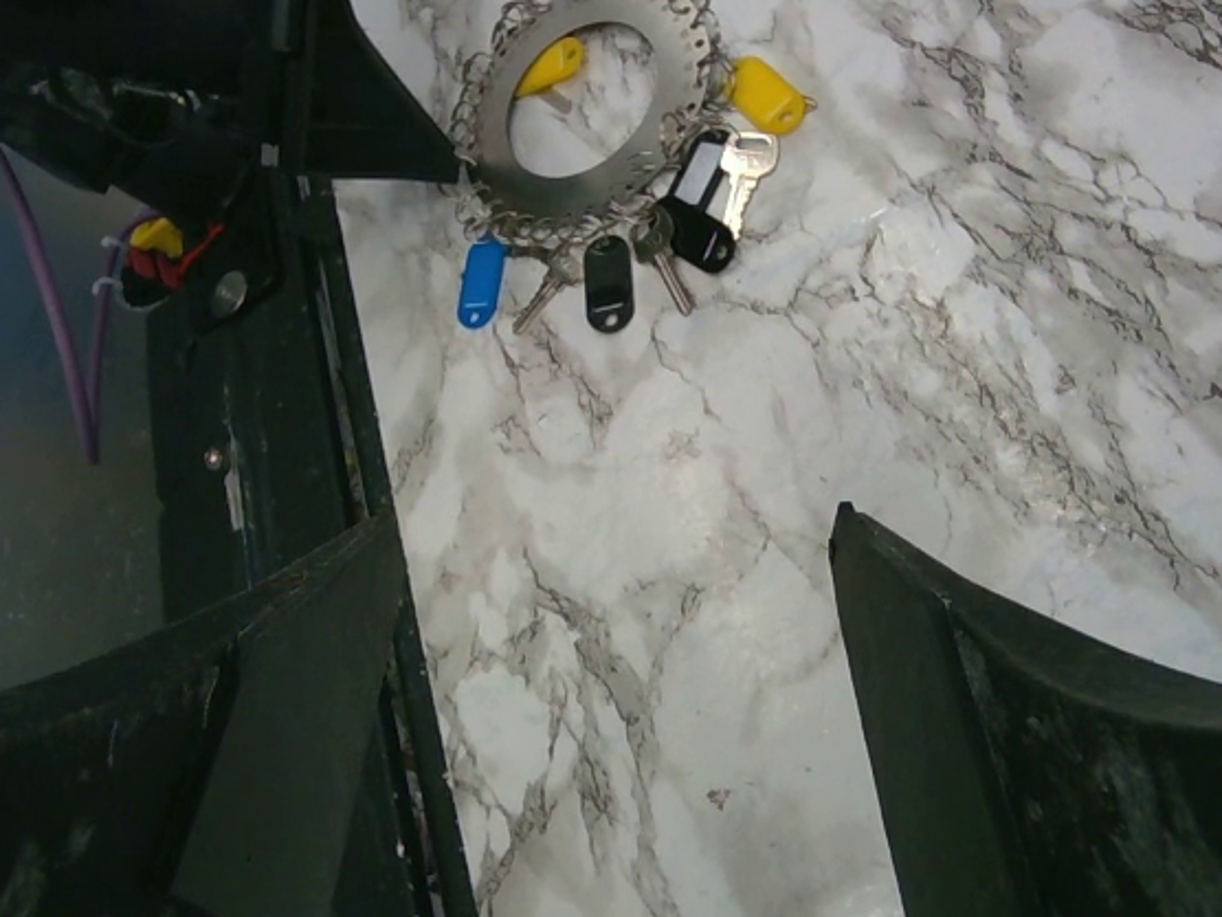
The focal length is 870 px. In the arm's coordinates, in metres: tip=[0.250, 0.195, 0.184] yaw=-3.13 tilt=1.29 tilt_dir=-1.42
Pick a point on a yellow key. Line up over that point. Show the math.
Yellow key: at (563, 58)
Going straight down, the gripper lands at: (844, 647)
Offset right in the picture ≈ -0.113 m
Offset up in the picture ≈ 0.297 m
Picture right, in the arm's axes = (cos(yaw), sin(yaw)) = (cos(-3.13), sin(-3.13)) = (-1.000, -0.012)
Picture up, in the arm's axes = (-sin(yaw), cos(yaw)) = (0.012, -1.000)
Move = offset right × picture right + offset up × picture up = -0.113 × (-1.000, -0.012) + 0.297 × (0.012, -1.000) = (0.117, -0.296) m
Goal = tip + move = (0.250, 0.195) + (0.117, -0.296) = (0.367, -0.101) m
Distance to move = √(0.117² + (-0.296)²) = 0.318 m
Lined up to begin with (within 0.02 m)? 0.318 ≥ 0.02, so no
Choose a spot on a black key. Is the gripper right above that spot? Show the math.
Black key: at (607, 260)
Going straight down, the gripper lands at: (844, 647)
Offset right in the picture ≈ -0.088 m
Offset up in the picture ≈ 0.173 m
Picture right, in the arm's axes = (cos(yaw), sin(yaw)) = (cos(-3.13), sin(-3.13)) = (-1.000, -0.012)
Picture up, in the arm's axes = (-sin(yaw), cos(yaw)) = (0.012, -1.000)
Move = offset right × picture right + offset up × picture up = -0.088 × (-1.000, -0.012) + 0.173 × (0.012, -1.000) = (0.090, -0.172) m
Goal = tip + move = (0.250, 0.195) + (0.090, -0.172) = (0.340, 0.023) m
Distance to move = √(0.090² + (-0.172)²) = 0.194 m
Lined up (within 0.02 m)? 0.194 ≥ 0.02, so no
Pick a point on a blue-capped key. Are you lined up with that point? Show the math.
Blue-capped key: at (480, 284)
Going straight down, the gripper lands at: (844, 647)
Offset right in the picture ≈ -0.159 m
Offset up in the picture ≈ 0.180 m
Picture right, in the arm's axes = (cos(yaw), sin(yaw)) = (cos(-3.13), sin(-3.13)) = (-1.000, -0.012)
Picture up, in the arm's axes = (-sin(yaw), cos(yaw)) = (0.012, -1.000)
Move = offset right × picture right + offset up × picture up = -0.159 × (-1.000, -0.012) + 0.180 × (0.012, -1.000) = (0.161, -0.178) m
Goal = tip + move = (0.250, 0.195) + (0.161, -0.178) = (0.411, 0.017) m
Distance to move = √(0.161² + (-0.178)²) = 0.240 m
Lined up (within 0.02 m)? 0.240 ≥ 0.02, so no
